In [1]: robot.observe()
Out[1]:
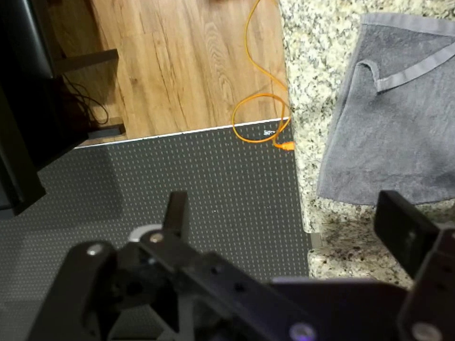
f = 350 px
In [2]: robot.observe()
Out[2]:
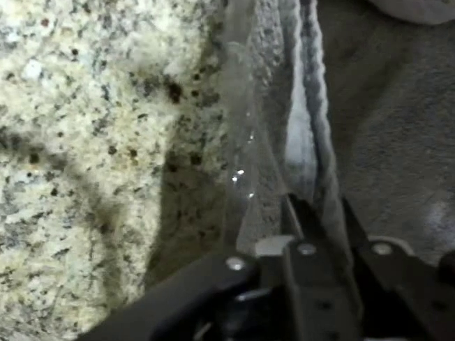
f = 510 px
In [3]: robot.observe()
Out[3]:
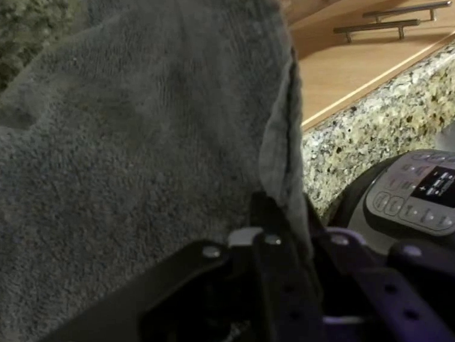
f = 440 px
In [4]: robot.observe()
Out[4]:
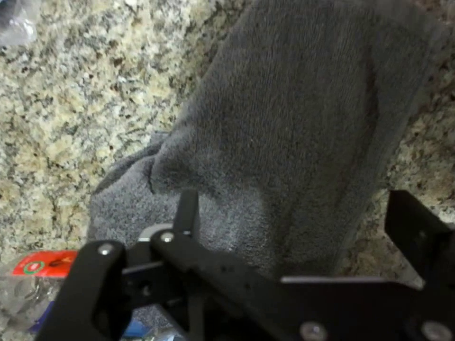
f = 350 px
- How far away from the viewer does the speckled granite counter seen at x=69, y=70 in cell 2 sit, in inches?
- About 10.7 inches
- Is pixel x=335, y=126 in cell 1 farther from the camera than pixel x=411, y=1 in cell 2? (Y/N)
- Y
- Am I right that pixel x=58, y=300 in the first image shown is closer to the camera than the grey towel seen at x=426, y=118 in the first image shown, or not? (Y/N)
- Y
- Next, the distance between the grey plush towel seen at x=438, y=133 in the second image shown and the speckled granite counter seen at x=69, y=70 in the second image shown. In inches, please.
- About 8.5 inches
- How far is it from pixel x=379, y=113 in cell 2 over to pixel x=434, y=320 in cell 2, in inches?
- About 8.5 inches
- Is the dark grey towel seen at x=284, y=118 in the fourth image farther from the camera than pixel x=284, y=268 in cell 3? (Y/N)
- Y
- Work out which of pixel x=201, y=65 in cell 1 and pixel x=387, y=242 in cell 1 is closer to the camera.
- Pixel x=387, y=242 in cell 1
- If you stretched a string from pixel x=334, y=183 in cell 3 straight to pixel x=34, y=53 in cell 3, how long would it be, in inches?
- About 14.1 inches
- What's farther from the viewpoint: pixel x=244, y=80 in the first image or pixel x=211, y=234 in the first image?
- Pixel x=211, y=234 in the first image
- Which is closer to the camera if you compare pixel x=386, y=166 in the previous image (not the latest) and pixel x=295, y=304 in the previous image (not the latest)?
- Pixel x=295, y=304 in the previous image (not the latest)
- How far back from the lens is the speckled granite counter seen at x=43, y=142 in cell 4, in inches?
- About 13.3 inches
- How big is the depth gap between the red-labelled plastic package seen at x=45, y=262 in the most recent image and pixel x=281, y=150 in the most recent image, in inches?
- About 2.1 inches
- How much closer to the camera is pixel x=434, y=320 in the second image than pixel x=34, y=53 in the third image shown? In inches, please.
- 9.5 inches
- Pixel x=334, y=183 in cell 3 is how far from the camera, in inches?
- About 21.1 inches
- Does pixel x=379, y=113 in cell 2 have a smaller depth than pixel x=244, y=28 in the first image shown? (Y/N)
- Y
